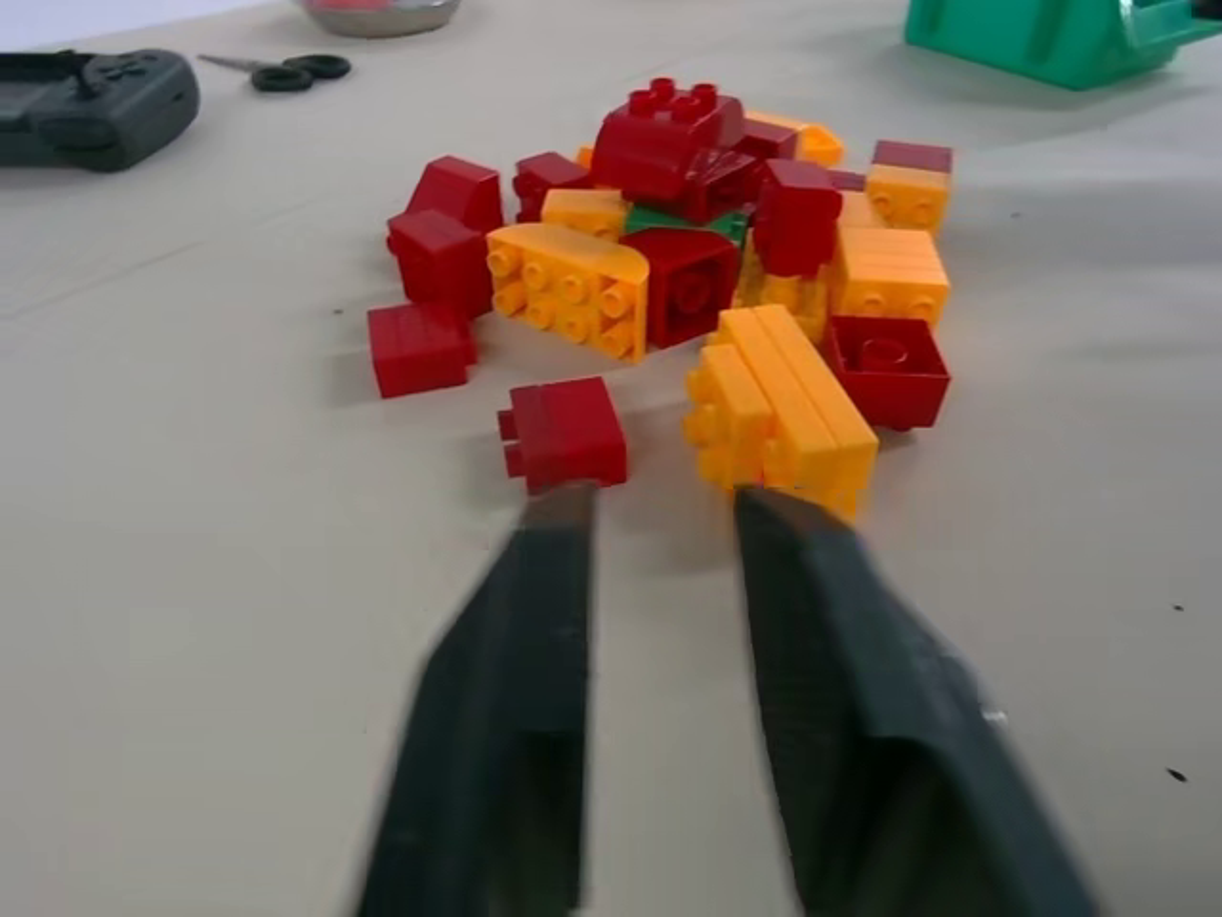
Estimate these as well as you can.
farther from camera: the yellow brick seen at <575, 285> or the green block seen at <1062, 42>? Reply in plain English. The green block is deeper.
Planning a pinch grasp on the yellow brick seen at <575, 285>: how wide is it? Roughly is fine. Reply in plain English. About 35 millimetres across.
